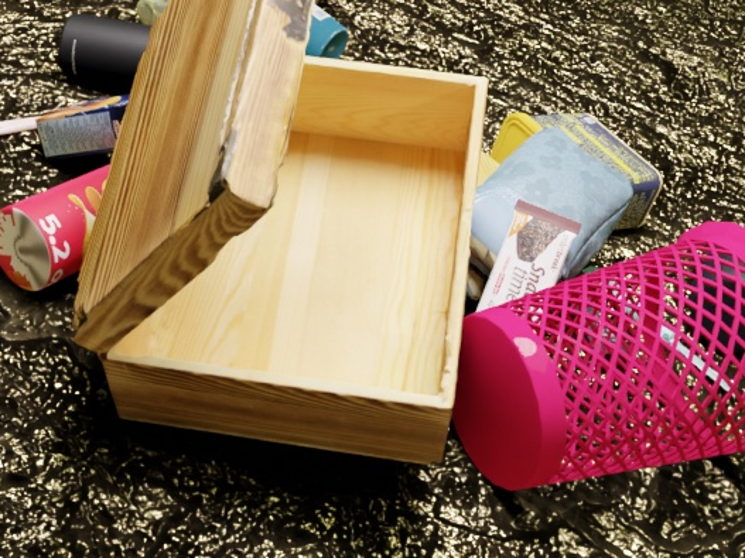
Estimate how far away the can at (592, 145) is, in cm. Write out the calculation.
Edge pixels: (506, 117), (655, 200)
True span across the line of sight ≈ 16.9 cm
Apparent span = √((655 - 506)² + (200 - 117)²) = 171 px
Focal length ≈ 1300 px
Distance from the camera = focal length × true span / apparent span = 1300 × 16.9 / 171 = 128.5 cm
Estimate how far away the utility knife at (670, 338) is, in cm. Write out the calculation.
Edge pixels: (626, 300), (729, 389)
True span across the line of sight ≈ 12.0 cm
Apparent span = √((729 - 626)² + (389 - 300)²) = 136 px
Distance from the camera = focal length × true span / apparent span = 1300 × 12.0 / 136 = 114.7 cm
